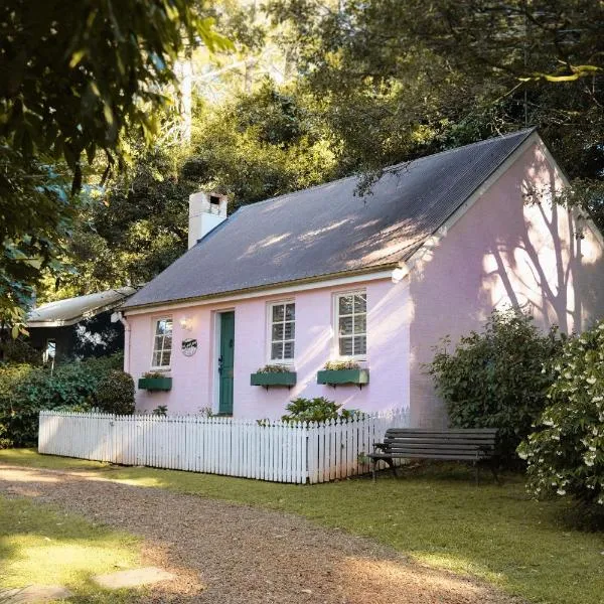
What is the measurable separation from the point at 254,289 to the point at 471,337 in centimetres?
487

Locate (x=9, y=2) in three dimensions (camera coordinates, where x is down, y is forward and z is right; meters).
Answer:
(-1.19, 2.92, -1.16)

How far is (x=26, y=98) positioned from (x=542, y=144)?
597 inches

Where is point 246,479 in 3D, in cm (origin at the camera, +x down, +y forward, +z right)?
(299, 1238, -94)

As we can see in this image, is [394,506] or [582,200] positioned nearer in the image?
[394,506]

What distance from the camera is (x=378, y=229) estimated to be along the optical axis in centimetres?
1555

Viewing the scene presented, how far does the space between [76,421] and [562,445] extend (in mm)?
11760

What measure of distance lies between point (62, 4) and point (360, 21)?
23.2 ft

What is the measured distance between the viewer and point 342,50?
9.62 meters

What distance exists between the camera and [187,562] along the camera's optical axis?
6414mm

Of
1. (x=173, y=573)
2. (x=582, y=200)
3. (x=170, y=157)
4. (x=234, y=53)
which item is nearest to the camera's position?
(x=234, y=53)

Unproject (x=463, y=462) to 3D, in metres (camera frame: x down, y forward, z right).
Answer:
(2.76, 12.65, 2.78)

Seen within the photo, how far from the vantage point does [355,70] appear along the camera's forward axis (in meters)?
9.80

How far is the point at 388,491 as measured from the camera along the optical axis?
1068 centimetres

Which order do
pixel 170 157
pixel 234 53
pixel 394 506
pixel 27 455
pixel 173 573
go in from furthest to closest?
pixel 170 157 > pixel 27 455 > pixel 394 506 > pixel 173 573 > pixel 234 53

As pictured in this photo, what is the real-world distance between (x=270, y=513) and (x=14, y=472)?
6.25 meters

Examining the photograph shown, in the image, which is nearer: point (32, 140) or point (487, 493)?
point (32, 140)

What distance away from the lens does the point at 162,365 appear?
19.3 metres

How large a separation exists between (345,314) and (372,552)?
8207mm

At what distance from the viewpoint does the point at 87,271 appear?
25859 mm

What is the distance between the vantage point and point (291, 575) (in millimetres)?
5988

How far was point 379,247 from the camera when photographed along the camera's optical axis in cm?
1464

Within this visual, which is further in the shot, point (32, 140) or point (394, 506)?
point (394, 506)
